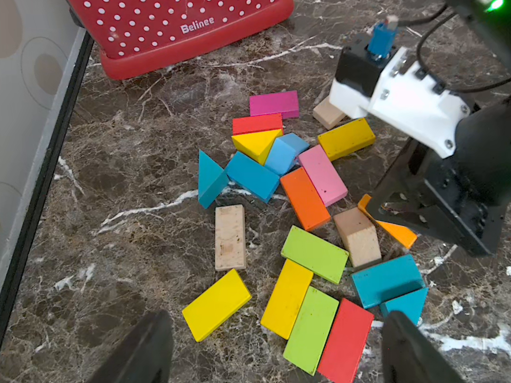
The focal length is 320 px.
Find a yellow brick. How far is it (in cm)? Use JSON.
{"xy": [220, 301], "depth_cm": 30.1}
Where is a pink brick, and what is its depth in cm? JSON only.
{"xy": [319, 168], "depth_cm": 35.0}
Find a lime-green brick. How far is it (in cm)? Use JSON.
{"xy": [306, 343], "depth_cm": 27.8}
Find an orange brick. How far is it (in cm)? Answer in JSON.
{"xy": [303, 196], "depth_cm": 33.8}
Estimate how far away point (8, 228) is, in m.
0.414
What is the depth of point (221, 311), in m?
0.297
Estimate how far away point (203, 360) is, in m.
0.294
